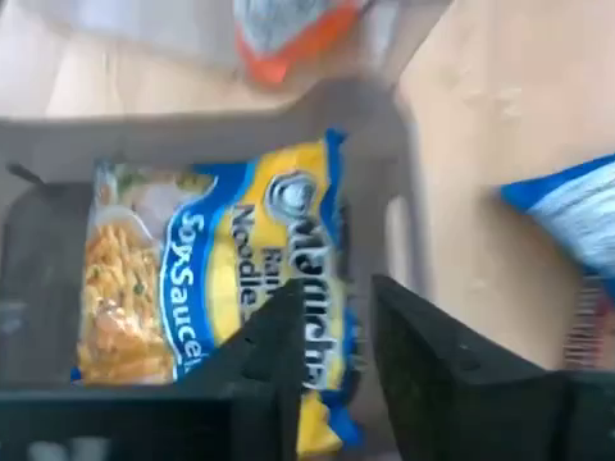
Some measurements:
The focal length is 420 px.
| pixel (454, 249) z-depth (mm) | 218 |
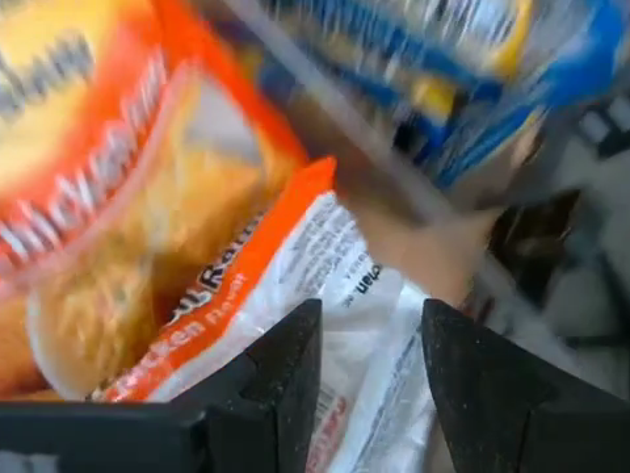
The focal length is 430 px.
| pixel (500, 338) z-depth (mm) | 80 |
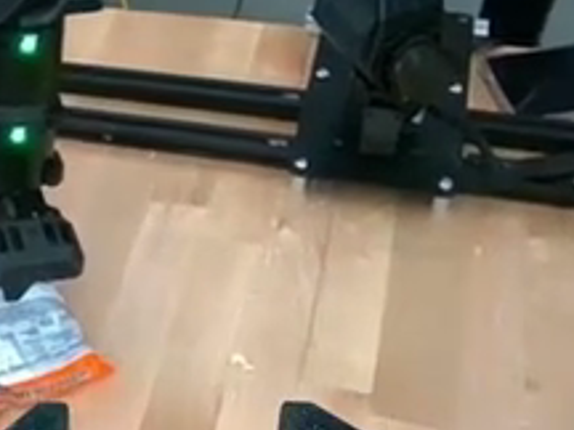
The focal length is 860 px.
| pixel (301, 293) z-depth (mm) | 637 |
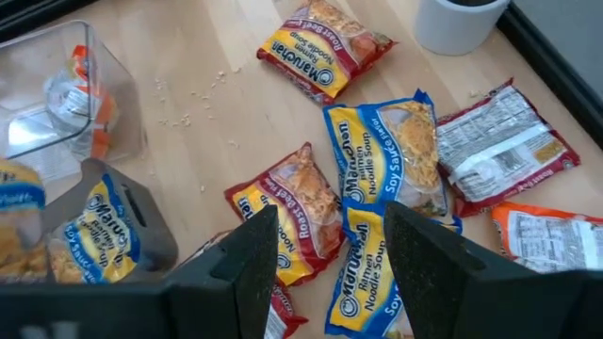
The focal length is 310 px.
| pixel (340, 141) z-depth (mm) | 332 |
